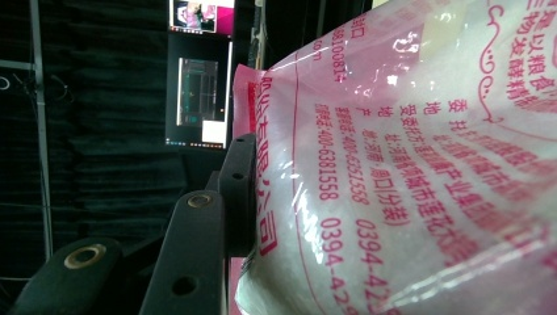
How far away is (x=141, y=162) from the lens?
2177 millimetres

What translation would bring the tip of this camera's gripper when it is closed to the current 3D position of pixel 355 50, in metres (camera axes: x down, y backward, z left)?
(-0.065, -0.056, -0.035)

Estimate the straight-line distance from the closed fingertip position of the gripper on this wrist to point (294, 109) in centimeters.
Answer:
2.6

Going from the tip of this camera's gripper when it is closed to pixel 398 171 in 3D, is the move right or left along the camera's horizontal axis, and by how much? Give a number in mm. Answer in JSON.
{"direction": "right", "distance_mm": 29}

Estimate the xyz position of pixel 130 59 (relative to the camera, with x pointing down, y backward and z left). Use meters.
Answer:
(-0.701, -2.023, 1.055)

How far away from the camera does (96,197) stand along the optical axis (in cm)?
219.1

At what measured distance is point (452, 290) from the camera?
0.206 ft

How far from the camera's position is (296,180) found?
8.6 cm

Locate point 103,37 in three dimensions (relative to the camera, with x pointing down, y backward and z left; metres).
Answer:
(-0.842, -1.976, 1.225)

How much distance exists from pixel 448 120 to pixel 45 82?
2.593 meters

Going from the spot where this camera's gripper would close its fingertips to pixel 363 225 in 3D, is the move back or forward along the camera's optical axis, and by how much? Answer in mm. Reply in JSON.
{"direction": "back", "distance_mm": 38}

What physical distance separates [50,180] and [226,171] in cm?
266.3

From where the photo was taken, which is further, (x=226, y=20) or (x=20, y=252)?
(x=20, y=252)

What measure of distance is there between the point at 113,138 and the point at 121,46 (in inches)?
26.19

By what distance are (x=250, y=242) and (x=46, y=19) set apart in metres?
2.601

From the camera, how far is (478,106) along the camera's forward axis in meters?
0.143

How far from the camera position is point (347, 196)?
8.0 cm

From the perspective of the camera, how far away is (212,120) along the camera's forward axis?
1.857m

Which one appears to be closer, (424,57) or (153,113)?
(424,57)

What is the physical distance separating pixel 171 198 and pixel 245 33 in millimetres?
1355

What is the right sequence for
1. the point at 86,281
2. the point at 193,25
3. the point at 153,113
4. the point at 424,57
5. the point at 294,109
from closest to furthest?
the point at 86,281 → the point at 294,109 → the point at 424,57 → the point at 193,25 → the point at 153,113

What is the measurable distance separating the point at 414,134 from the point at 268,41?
126.2 centimetres

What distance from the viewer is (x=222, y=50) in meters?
1.805

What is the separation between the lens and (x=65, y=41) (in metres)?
1.959

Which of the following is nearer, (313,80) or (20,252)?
(313,80)

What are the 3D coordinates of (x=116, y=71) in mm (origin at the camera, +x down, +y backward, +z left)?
(-619, -2032, 1164)

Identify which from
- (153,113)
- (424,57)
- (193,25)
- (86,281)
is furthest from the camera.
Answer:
(153,113)
